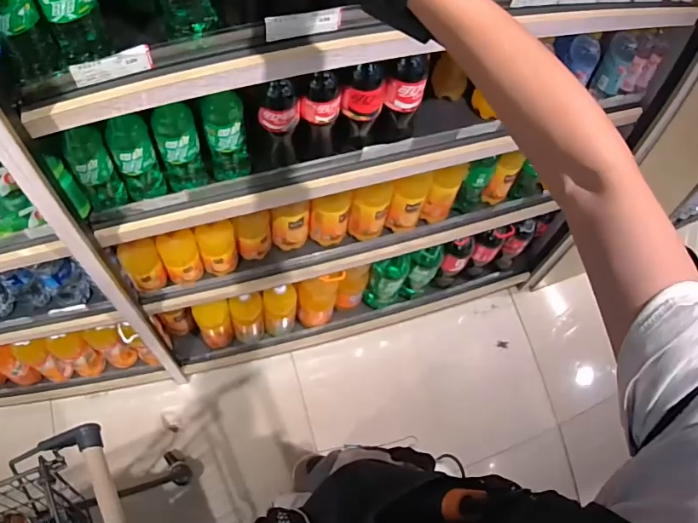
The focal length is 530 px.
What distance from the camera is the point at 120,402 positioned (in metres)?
1.383

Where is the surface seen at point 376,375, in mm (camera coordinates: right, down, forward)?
(95, 345, 1578)

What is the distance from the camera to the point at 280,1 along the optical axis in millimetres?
540

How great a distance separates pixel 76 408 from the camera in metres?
1.344

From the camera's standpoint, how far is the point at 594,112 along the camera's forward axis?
0.316 metres

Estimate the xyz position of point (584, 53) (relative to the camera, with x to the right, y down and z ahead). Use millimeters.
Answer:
(457, -356, 842)

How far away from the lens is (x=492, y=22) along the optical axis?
337 mm

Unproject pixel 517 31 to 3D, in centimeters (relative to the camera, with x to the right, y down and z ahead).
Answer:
(13.0, -15.5, 33.5)

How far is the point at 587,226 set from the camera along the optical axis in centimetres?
30.8

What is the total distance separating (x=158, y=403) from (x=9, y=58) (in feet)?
3.868

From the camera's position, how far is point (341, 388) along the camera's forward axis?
1547 millimetres

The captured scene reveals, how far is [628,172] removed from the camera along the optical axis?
0.295 m

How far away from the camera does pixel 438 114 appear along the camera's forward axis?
0.907 metres
